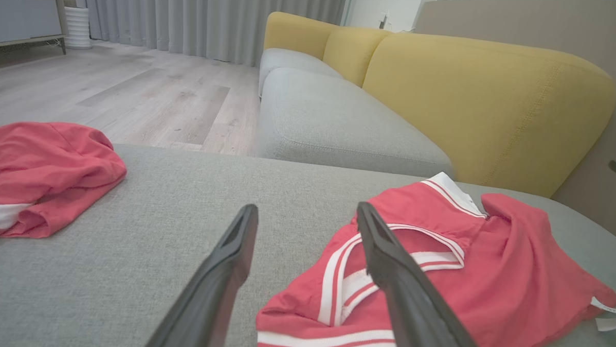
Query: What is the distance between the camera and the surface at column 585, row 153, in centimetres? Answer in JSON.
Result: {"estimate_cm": 68.8}
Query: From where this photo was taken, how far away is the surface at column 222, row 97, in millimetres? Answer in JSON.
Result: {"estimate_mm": 1962}
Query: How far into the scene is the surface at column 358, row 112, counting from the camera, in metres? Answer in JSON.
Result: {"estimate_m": 0.857}
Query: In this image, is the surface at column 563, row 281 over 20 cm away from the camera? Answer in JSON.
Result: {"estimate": true}
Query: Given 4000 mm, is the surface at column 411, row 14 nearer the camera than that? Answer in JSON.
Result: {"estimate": true}
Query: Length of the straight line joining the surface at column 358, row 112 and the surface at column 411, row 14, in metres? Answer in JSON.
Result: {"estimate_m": 1.375}
